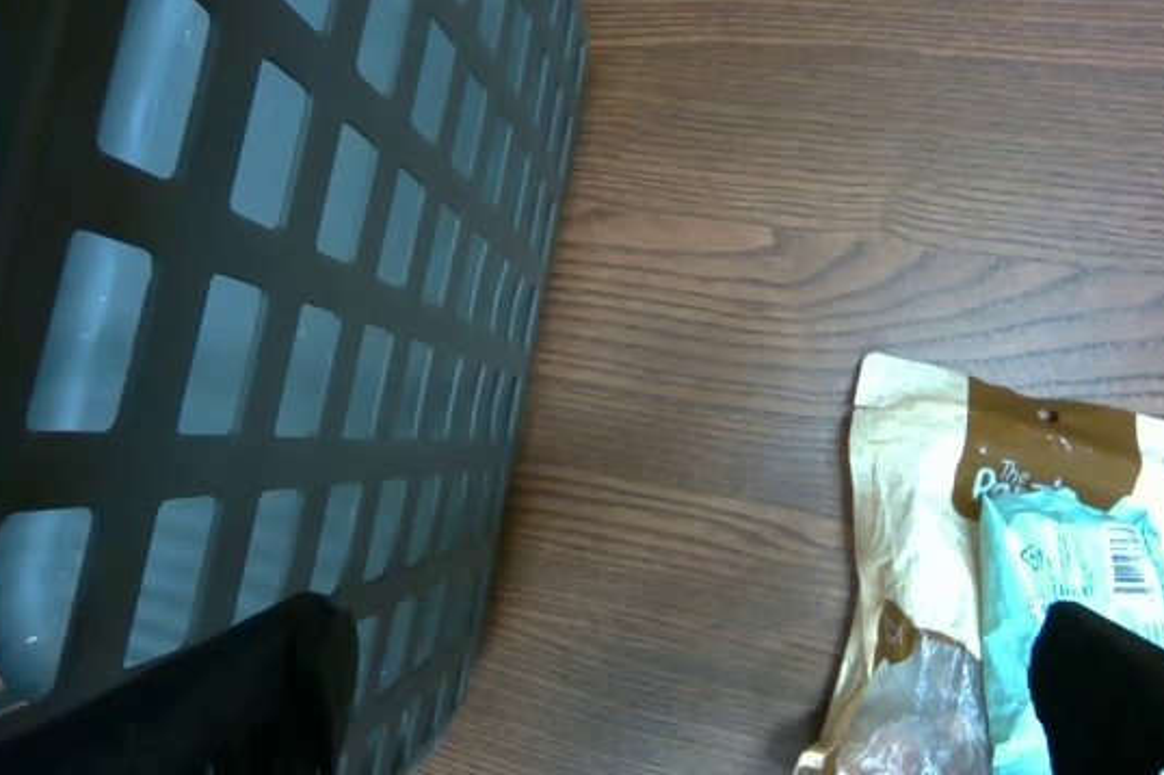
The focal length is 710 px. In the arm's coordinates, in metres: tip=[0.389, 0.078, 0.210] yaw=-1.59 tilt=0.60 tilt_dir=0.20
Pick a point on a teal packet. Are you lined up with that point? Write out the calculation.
Teal packet: at (1069, 550)
Going straight down, the gripper lands at: (745, 526)
Error right in the image ≈ 0.116 m
Error up in the image ≈ -0.003 m
Image right, in the arm's axes = (cos(yaw), sin(yaw)) = (cos(-1.59), sin(-1.59)) = (-0.019, -1.000)
Image up, in the arm's axes = (-sin(yaw), cos(yaw)) = (1.000, -0.019)
Move = error right × image right + error up × image up = 0.116 × (-0.019, -1.000) + (-0.003) × (1.000, -0.019) = (-0.005, -0.116) m
New position = tip + move = (0.389, 0.078) + (-0.005, -0.116) = (0.384, -0.038) m
Distance to move = √((-0.005)² + (-0.116)²) = 0.116 m
Lined up (within 0.02 m)? 0.116 ≥ 0.02, so no
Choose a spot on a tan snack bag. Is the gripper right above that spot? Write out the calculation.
Tan snack bag: at (959, 440)
Going straight down, the gripper lands at: (745, 526)
Error right in the image ≈ 0.084 m
Error up in the image ≈ 0.037 m
Image right, in the arm's axes = (cos(yaw), sin(yaw)) = (cos(-1.59), sin(-1.59)) = (-0.019, -1.000)
Image up, in the arm's axes = (-sin(yaw), cos(yaw)) = (1.000, -0.019)
Move = error right × image right + error up × image up = 0.084 × (-0.019, -1.000) + 0.037 × (1.000, -0.019) = (0.035, -0.085) m
New position = tip + move = (0.389, 0.078) + (0.035, -0.085) = (0.424, -0.007) m
Distance to move = √(0.035² + (-0.085)²) = 0.092 m
Lined up (within 0.02 m)? 0.092 ≥ 0.02, so no
